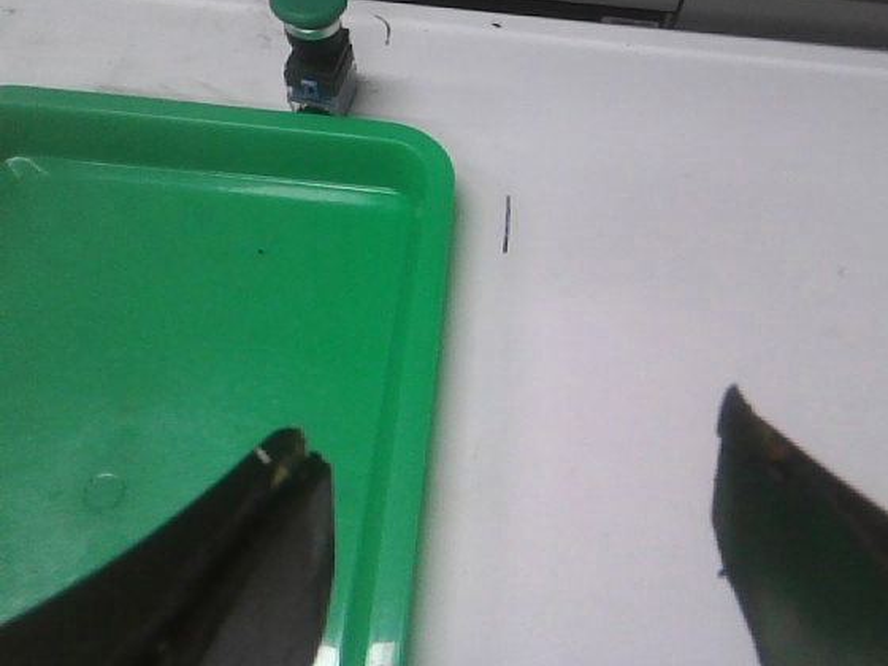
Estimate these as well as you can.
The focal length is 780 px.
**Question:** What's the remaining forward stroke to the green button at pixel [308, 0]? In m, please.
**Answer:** 0.309 metres

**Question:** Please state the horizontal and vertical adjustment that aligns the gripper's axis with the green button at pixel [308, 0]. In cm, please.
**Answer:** Left: 10.1 centimetres, then up: 5.8 centimetres

